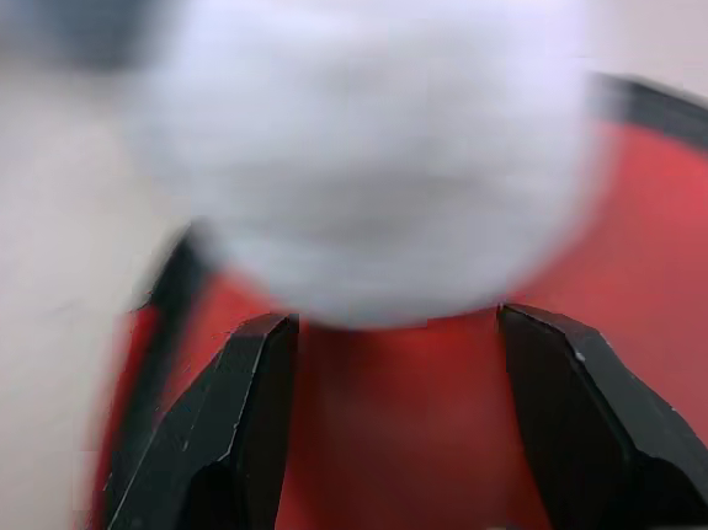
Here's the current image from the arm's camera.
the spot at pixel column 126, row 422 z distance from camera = 9.9 cm.
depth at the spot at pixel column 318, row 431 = 9.2 cm.
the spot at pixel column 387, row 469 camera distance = 8.9 cm.
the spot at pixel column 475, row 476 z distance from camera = 8.7 cm.
